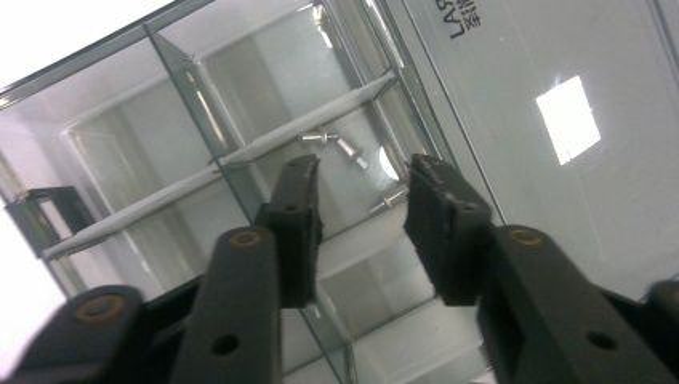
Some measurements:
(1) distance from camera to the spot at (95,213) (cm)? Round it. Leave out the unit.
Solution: 15
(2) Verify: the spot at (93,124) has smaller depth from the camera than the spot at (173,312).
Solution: no
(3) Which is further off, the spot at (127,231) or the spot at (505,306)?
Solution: spot at (127,231)
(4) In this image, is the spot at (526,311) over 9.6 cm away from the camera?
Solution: no
